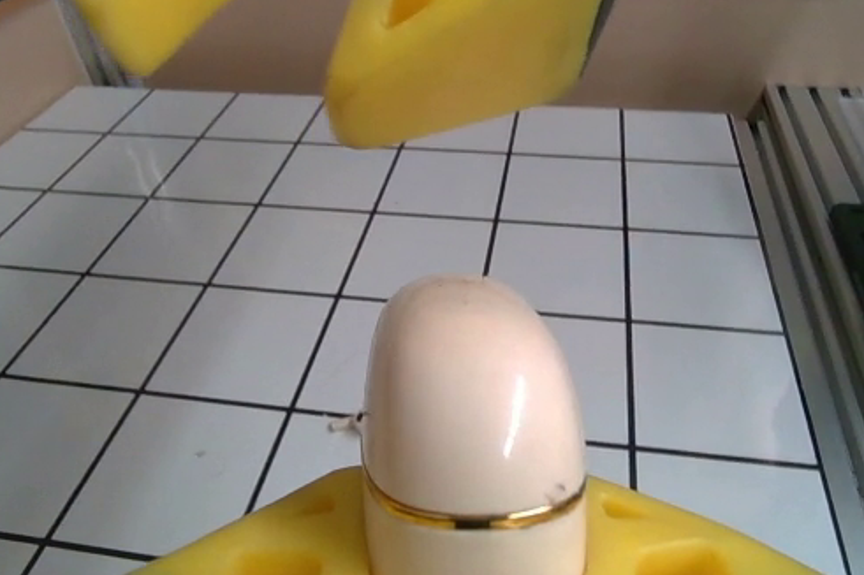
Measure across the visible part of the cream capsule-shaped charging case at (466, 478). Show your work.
Physical size ≈ 2.1 cm
Opposite edges: (366, 478), (585, 478)
Apparent size = 585 - 366 = 219 px
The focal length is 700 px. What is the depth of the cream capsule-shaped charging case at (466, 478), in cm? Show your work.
Depth = focal length · physical size / apparent size = 700 · 2.1 / 219 = 6.7 cm
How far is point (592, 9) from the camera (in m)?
0.086
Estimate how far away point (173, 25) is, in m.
0.097
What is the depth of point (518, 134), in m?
0.651
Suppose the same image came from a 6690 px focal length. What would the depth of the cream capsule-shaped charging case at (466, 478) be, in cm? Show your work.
Depth = focal length · physical size / apparent size = 6690 · 2.1 / 219 = 64.2 cm
